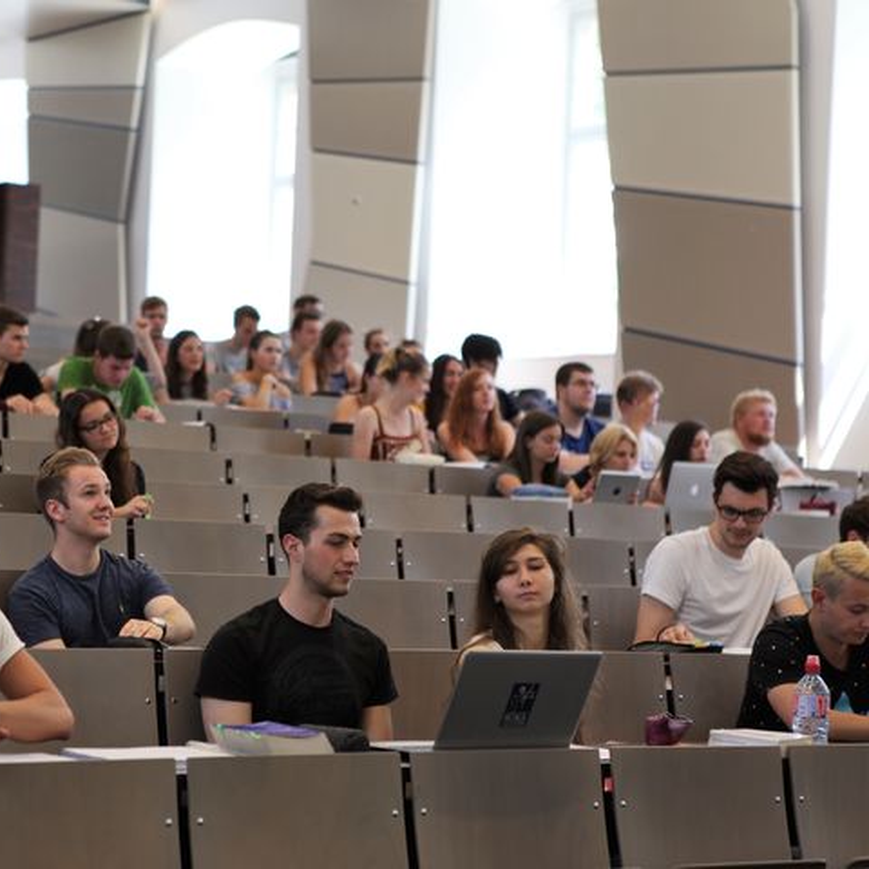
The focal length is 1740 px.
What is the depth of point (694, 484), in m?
6.36
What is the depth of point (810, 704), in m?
3.68
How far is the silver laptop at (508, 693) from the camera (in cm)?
297.3
